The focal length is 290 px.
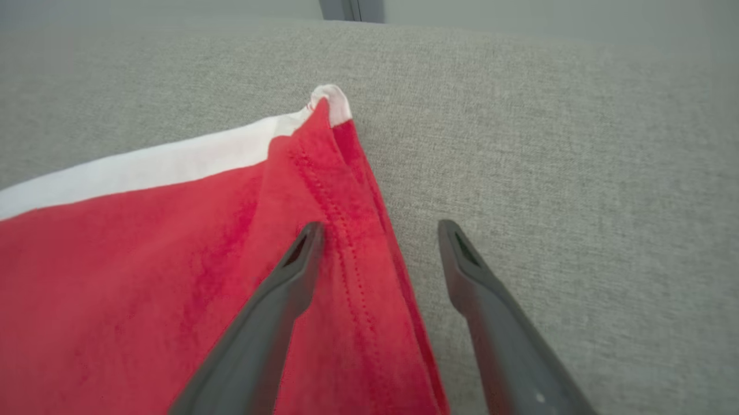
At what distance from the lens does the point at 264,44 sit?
18.5 centimetres

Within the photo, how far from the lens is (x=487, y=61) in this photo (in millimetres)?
160

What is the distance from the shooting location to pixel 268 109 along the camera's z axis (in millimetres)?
155

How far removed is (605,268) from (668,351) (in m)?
0.034

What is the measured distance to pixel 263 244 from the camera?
0.106 meters

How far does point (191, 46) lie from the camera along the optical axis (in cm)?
19.3

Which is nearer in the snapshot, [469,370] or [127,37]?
[469,370]

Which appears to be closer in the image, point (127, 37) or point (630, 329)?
point (630, 329)

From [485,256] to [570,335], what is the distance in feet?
0.128

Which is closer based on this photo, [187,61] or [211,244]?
[211,244]

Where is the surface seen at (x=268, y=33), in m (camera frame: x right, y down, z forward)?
(-0.069, -0.120, 0.192)

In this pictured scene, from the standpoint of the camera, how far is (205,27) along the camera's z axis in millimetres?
204

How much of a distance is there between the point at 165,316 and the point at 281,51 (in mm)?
161

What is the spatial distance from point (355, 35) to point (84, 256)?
187 mm

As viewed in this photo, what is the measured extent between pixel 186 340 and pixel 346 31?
19.3cm

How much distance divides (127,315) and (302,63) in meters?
0.153

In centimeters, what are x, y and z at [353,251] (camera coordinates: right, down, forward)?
(-0.6, 1.6, 10.7)

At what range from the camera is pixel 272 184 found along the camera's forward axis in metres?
0.113

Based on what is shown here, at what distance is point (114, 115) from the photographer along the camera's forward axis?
0.167 m

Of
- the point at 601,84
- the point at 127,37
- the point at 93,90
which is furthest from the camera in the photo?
the point at 127,37

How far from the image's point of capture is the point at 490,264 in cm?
11.2

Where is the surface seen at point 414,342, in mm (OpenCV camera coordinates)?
(15, 44, 93)

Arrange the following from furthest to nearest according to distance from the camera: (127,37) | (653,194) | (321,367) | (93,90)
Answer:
(127,37)
(93,90)
(653,194)
(321,367)
